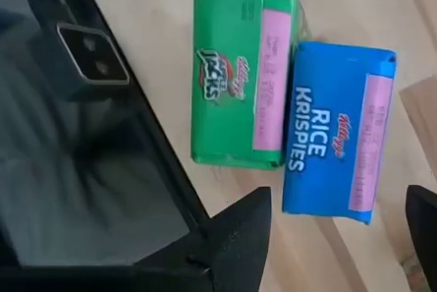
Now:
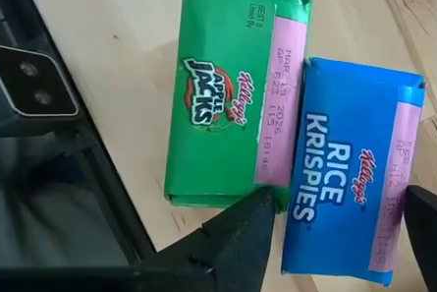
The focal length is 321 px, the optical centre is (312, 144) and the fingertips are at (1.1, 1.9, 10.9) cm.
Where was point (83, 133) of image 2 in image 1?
[134, 98]
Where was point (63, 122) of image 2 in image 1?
[118, 89]
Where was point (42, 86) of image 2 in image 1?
[101, 58]
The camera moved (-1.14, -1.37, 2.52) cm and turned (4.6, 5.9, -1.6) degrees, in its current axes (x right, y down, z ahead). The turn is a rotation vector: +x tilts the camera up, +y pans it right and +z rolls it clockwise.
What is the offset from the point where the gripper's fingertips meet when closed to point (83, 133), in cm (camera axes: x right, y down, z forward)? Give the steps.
Same point in image 1: (134, 98)
Lens distortion: small
Corrected for the turn = (134, 98) rotated by (-4.6, -5.9, 1.6) degrees = (91, 116)
Parallax in y = 116 - 133 = -17 px
Pixels from centre = 116 - 144 = -28 px
Depth = (focal length × move down - pixels from centre × move ahead) / parallax = (321 × (-1.37) - (-28) × 2.52) / (-17) = (-439.77 - (-70.56)) / (-17) = -369.21 / (-17) = 21.7 cm
Right of the camera ≈ -15.7 cm
Down from the camera ≈ -0.8 cm
Offset = (right, down, depth) - fingertips = (-15.7, -0.8, 21.7) - (1.1, 1.9, 10.9) = (-16.8, -2.7, 10.8) cm
Between the fingers? no
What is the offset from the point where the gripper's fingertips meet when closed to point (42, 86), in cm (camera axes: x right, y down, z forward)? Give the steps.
Same point in image 1: (101, 58)
Lens distortion: small
Corrected for the turn = (101, 58) rotated by (-4.6, -5.9, 1.6) degrees = (57, 73)
Parallax in x = 57 - 42 = 15 px
Pixels from centre = 57 - 312 = -255 px
Depth = (focal length × move right - pixels from centre × move ahead) / parallax = (321 × (-1.14) - (-255) × 2.52) / 15 = (-365.94 - (-642.6)) / 15 = 276.66 / 15 = 18.4 cm
Right of the camera ≈ -15.7 cm
Down from the camera ≈ -3.4 cm
Offset = (right, down, depth) - fingertips = (-15.7, -3.4, 18.4) - (1.1, 1.9, 10.9) = (-16.8, -5.3, 7.5) cm
Between the fingers? no
